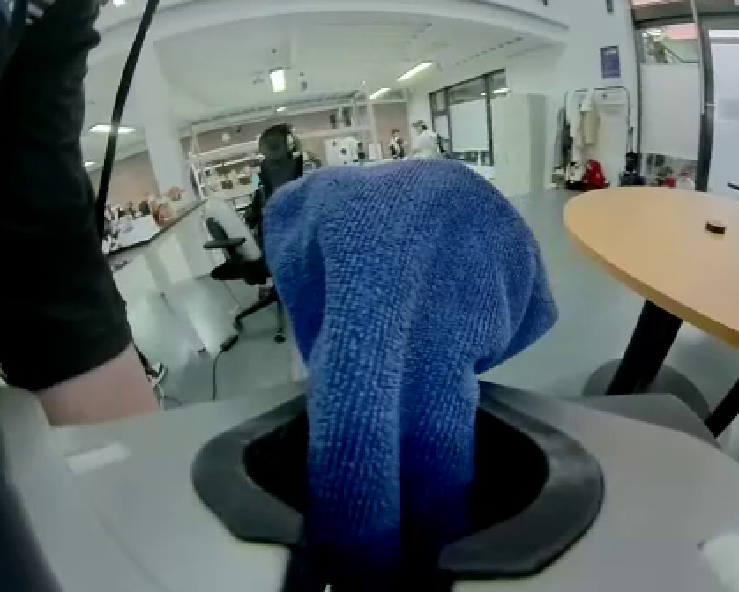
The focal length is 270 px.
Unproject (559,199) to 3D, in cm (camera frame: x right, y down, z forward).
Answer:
(253.0, -120.3, 283.3)

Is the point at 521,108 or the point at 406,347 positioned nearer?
the point at 406,347

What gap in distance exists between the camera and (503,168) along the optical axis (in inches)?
150.02

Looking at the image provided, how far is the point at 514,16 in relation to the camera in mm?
1930

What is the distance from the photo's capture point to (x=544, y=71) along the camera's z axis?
8.780 ft

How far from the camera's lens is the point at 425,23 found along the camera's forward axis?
207.7 cm

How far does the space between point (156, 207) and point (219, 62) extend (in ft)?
7.463

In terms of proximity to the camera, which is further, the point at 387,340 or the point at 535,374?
the point at 535,374

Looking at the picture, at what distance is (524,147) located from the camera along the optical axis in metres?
3.262

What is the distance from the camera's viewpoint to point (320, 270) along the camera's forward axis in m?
0.081

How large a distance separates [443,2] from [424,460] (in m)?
3.742

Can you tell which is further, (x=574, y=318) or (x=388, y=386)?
(x=574, y=318)

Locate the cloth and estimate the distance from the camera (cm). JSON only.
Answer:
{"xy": [383, 300], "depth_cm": 7.3}

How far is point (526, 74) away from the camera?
2.975 meters

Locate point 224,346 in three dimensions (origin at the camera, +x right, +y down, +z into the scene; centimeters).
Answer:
(-91.5, 33.8, 163.0)

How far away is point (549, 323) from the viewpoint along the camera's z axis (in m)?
0.097

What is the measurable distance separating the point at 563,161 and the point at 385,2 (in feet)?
10.842

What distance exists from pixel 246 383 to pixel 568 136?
4693 millimetres
